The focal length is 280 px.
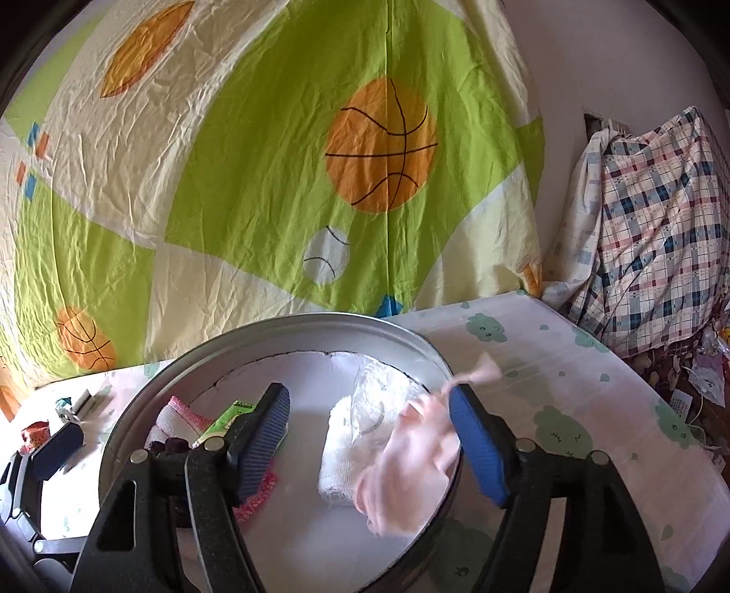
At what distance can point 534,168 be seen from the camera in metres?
0.284

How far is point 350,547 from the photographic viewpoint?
0.404ft

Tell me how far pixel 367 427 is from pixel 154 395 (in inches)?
7.90

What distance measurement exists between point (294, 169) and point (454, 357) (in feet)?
0.900

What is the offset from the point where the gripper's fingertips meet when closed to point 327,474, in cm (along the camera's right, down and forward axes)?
(-2.6, 6.0, 1.9)

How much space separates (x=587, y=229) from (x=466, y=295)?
22.9 cm

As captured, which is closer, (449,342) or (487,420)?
(487,420)

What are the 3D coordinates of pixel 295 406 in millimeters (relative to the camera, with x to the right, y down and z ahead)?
(-67, 85, 242)

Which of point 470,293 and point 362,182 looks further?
point 470,293

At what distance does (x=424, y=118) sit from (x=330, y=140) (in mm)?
114

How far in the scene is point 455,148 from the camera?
283mm

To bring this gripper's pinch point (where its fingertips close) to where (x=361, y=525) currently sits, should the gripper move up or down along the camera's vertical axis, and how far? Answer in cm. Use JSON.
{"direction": "down", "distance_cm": 9.3}

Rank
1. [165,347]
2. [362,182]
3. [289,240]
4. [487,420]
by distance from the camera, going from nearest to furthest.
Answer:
[487,420] < [362,182] < [289,240] < [165,347]

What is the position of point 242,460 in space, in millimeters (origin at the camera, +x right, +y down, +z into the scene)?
(-37, 43, 69)

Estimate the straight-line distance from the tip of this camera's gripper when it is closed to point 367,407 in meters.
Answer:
0.055

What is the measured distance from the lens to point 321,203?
0.989 ft

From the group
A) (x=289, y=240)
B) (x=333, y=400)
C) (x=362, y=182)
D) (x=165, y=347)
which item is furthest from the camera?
(x=165, y=347)

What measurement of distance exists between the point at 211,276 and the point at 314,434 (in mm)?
245

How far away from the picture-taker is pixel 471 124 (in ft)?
0.854

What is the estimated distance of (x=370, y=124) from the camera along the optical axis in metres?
0.262

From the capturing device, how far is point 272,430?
9.5 centimetres

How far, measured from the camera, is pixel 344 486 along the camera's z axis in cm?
13.9

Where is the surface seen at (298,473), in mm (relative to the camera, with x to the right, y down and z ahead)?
(-51, 116, 176)

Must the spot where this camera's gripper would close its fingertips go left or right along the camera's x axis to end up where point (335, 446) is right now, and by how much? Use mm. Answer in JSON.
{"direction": "left", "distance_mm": 22}

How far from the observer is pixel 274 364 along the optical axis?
0.286 metres

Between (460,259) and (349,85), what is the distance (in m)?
0.264

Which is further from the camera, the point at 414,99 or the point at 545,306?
the point at 545,306
